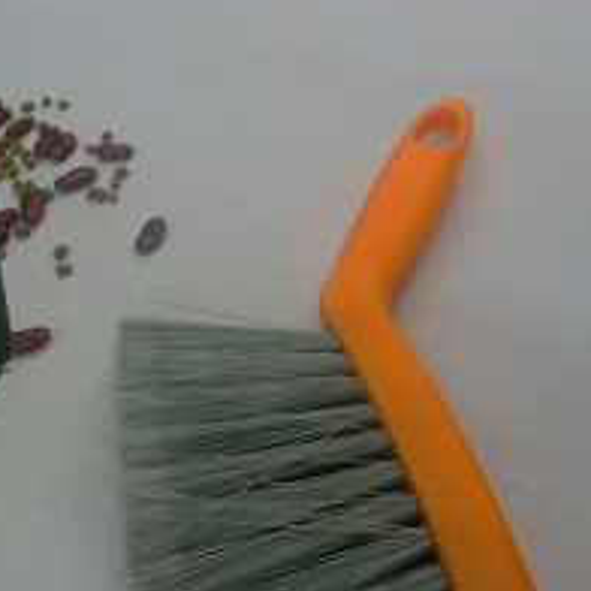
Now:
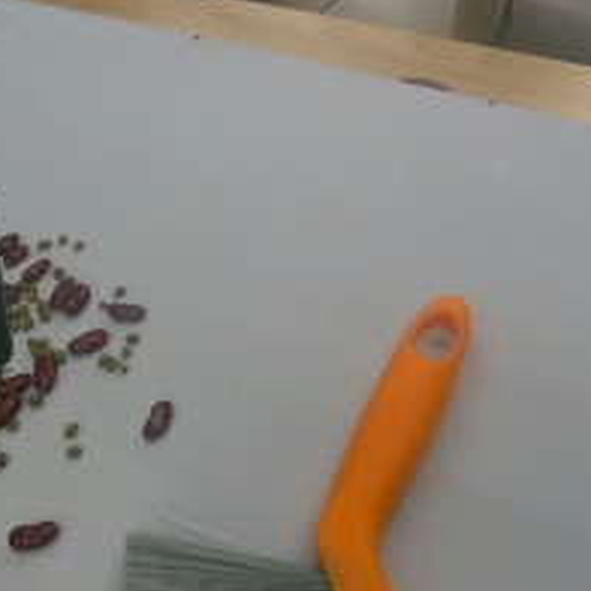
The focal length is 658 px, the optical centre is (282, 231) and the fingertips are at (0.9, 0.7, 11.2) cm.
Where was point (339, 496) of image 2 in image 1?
[343, 264]
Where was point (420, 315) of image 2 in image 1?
[420, 115]
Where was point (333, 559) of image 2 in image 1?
[339, 312]
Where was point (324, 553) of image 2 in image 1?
[330, 311]
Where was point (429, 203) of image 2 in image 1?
[423, 38]
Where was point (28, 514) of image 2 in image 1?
[19, 324]
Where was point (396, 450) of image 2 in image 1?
[402, 221]
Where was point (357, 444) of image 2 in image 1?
[360, 223]
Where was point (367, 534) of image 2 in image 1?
[376, 292]
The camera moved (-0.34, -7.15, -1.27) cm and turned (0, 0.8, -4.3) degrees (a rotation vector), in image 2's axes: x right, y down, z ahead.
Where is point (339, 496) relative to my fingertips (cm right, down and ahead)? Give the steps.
Same point in image 1: (343, 264)
Lens distortion: small
With the camera's turn undone = (343, 264) rotated by (0, -0.8, 4.3) degrees = (331, 268)
Shift in y = 268 − 496 = -228 px
Pixels from centre = 268 − 231 = 37 px
Depth = (focal length × move down − pixels from centre × move ahead) ÷ shift = (658 × (-7.15) − 37 × (-1.27)) ÷ (-228) = (-4704.7 − (-46.99)) ÷ (-228) = -4657.71 ÷ (-228) = 20.4 cm
Right of the camera = (x − centre x) × depth ÷ focal length = (339 − 282) × 20.4 ÷ 658 = 1.8 cm
Down from the camera = (y − centre y) × depth ÷ focal length = (496 − 231) × 20.4 ÷ 658 = 8.2 cm
Offset = (right, down, depth) − fingertips = (1.8, 8.2, 20.4) − (0.9, 0.7, 11.2) = (0.9, 7.5, 9.2) cm
Would the fingertips close on that exact spot? no
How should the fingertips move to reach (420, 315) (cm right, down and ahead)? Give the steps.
Same point in image 1: (420, 115)
Lens distortion: small
With the camera's turn undone = (420, 115) rotated by (0, -0.8, 4.3) degrees = (419, 126)
Shift in y = 126 − 315 = -189 px
Pixels from centre = 126 − 231 = -105 px
Depth = (focal length × move down − pixels from centre × move ahead) ÷ shift = (658 × (-7.15) − (-105) × (-1.27)) ÷ (-189) = (-4704.7 − 133.35) ÷ (-189) = -4838.05 ÷ (-189) = 25.6 cm
Right of the camera = (x − centre x) × depth ÷ focal length = (420 − 282) × 25.6 ÷ 658 = 5.4 cm
Down from the camera = (y − centre y) × depth ÷ focal length = (315 − 231) × 25.6 ÷ 658 = 3.3 cm
Offset = (right, down, depth) − fingertips = (5.4, 3.3, 25.6) − (0.9, 0.7, 11.2) = (4.5, 2.6, 14.4) cm
Would the fingertips close on that exact spot? no
